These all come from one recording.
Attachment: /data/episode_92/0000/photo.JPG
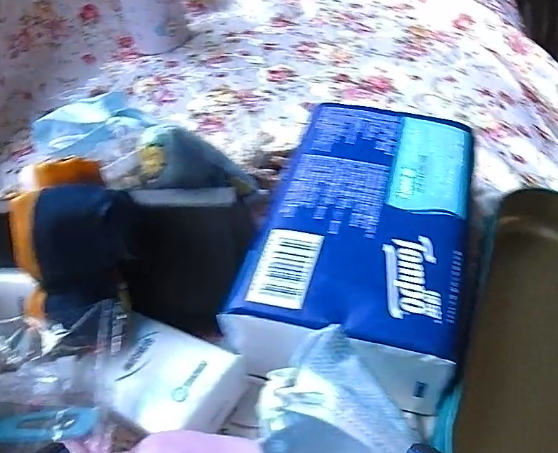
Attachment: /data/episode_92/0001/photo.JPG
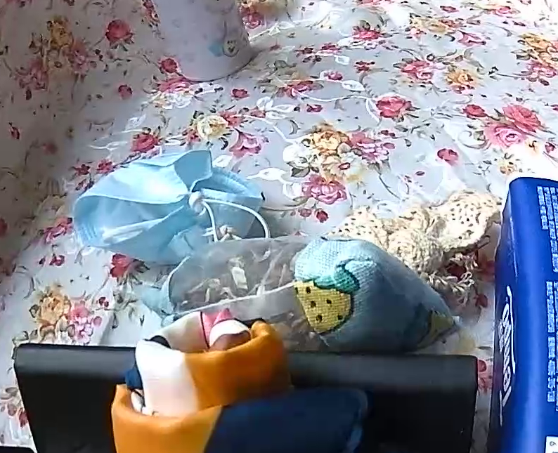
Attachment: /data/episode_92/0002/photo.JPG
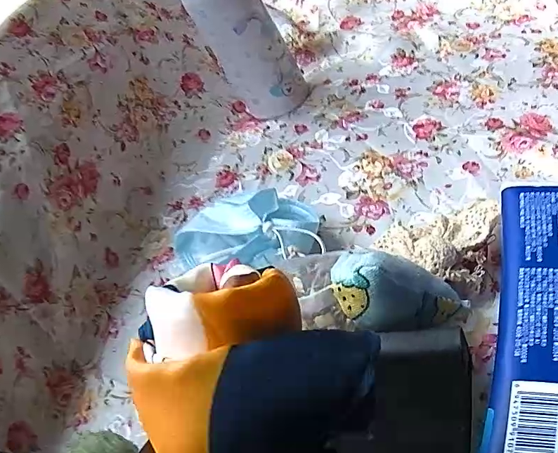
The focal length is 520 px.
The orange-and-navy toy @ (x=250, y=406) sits 94 millimeters from the camera.
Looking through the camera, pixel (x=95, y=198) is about 416 millimeters away.
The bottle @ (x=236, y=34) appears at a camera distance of 431 millimeters.
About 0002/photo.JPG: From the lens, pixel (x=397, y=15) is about 530 millimeters away.
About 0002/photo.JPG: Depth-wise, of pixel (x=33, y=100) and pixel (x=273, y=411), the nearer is pixel (x=273, y=411).
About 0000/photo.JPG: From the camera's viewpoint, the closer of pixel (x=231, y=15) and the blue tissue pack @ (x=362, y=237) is the blue tissue pack @ (x=362, y=237).
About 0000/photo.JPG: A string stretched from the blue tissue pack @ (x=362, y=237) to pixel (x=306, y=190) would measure 38 millimeters.
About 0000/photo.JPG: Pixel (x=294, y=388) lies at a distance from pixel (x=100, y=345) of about 90 millimeters.
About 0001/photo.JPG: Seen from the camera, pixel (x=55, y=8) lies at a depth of 371 millimeters.
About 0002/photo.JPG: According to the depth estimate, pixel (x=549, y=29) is 427 millimeters from the camera.
